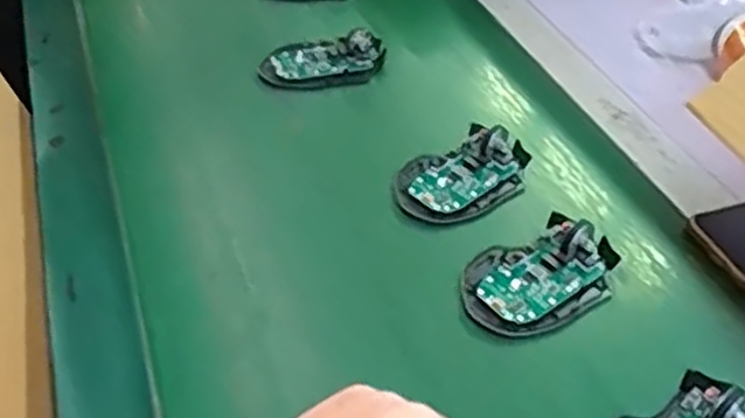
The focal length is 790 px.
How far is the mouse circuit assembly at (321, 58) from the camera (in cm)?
71.7
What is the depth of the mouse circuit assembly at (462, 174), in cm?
60.3
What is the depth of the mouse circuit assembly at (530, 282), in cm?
52.8
